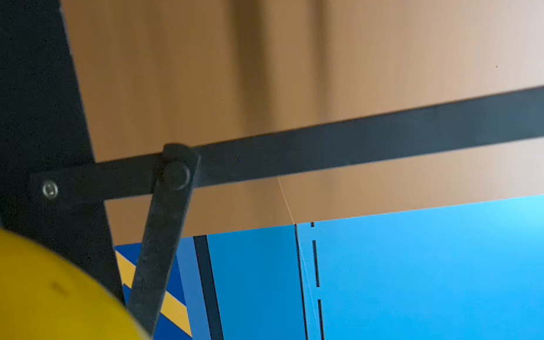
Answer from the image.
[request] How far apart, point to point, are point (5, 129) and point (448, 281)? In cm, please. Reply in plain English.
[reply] The segment joining point (5, 129) and point (448, 281) has a length of 29.0 centimeters.
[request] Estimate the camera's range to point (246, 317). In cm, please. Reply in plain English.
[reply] From where the picture was taken, point (246, 317) is about 31.0 centimeters away.
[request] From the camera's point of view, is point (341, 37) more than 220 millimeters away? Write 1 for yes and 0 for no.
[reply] 1
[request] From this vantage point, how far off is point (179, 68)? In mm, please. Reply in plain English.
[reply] From the lens, point (179, 68) is about 267 millimeters away.
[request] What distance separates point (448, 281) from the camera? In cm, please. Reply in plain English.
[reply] The range from the camera to point (448, 281) is 30.8 centimeters.
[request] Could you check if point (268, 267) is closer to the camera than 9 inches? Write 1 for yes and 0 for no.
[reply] 0
